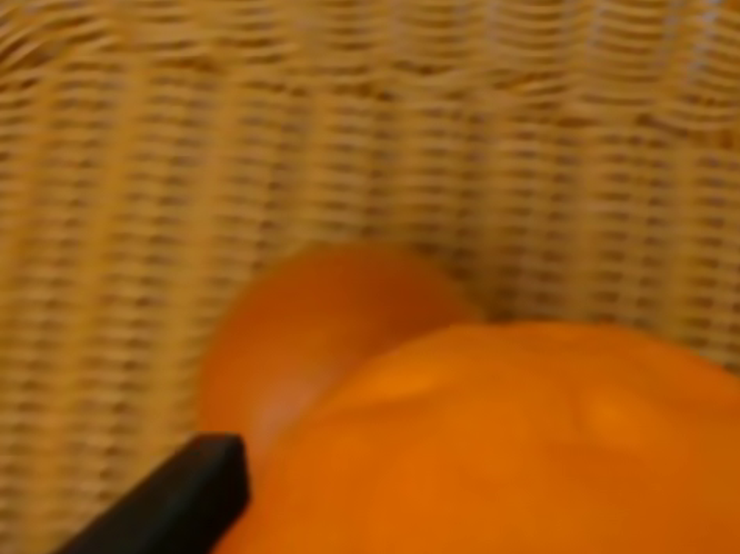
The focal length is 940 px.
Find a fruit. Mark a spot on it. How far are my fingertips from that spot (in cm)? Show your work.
Where the fingertips would meet: at (533, 479), depth ≈ 12.0 cm
Fruit: at (331, 308), depth ≈ 20.1 cm
Forward = object depth - fingertip depth = 20.1 - 12.0 = 8.1 cm
Right of the fingertips ≈ -4.0 cm
Down from the fingertips ≈ -1.6 cm
Distance = √(forward² + right² + down²) = √(8.1² + (-4.0)² + (-1.6)²) = 9.2 cm
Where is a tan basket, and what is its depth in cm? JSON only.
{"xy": [695, 117], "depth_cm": 26.6}
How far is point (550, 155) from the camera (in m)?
0.270
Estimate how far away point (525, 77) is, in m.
0.258
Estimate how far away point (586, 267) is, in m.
0.262
